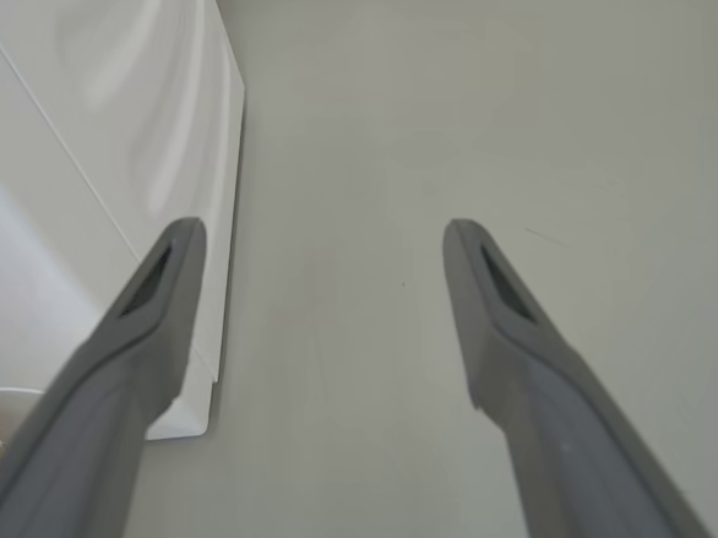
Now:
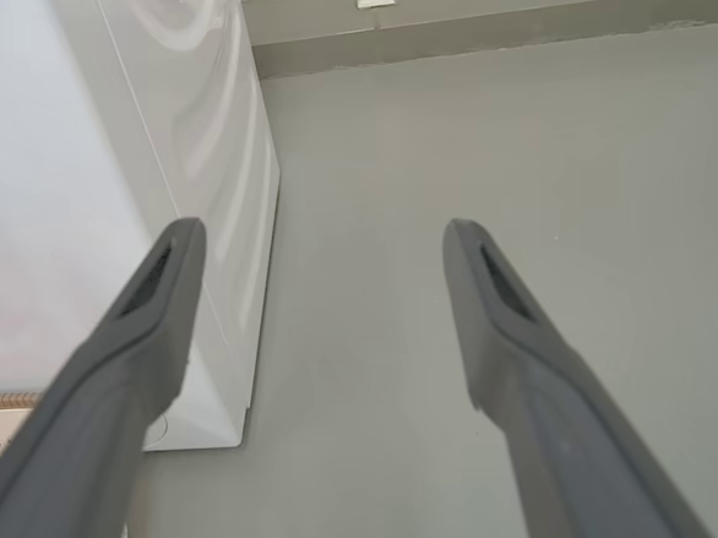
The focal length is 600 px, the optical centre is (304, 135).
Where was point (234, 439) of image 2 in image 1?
[199, 426]
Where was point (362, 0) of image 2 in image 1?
out of view
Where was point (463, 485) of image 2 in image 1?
[486, 468]
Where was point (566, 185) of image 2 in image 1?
[585, 81]
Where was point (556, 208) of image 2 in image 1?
[576, 110]
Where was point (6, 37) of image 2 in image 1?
out of view
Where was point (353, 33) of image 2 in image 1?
out of view
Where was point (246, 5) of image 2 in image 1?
out of view
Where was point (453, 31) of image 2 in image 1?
out of view
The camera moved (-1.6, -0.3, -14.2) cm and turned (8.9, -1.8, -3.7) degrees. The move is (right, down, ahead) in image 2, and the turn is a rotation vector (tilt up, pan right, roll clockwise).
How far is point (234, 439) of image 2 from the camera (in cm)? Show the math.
In image 1: (199, 426)
Lens distortion: small
Without the rotation = (199, 426) rotated by (-8.9, 1.8, 3.7) degrees = (186, 542)
Shift in y = 542 − 439 = 103 px
Pixels from centre = 542 − 135 = 407 px
Depth = (focal length × move down − pixels from centre × move ahead) ÷ shift = (600 × (-0.3) − 407 × (-14.2)) ÷ 103 = (-180 − (-5779.4)) ÷ 103 = 5599.4 ÷ 103 = 54.4 cm
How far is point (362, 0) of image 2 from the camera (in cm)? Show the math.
In image 1: out of view, so can't triangulate
Depth ≈ 117.5 cm
